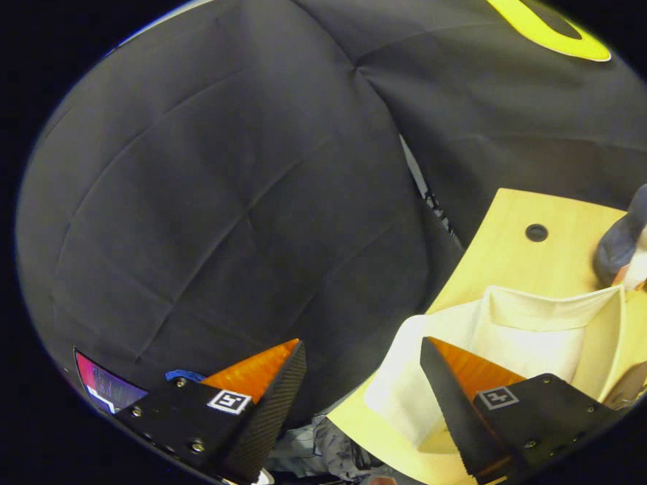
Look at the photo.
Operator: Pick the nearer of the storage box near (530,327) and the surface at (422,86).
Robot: the storage box near (530,327)
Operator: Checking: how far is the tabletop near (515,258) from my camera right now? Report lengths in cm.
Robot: 36.8cm
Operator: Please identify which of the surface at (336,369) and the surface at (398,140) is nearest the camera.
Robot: the surface at (398,140)
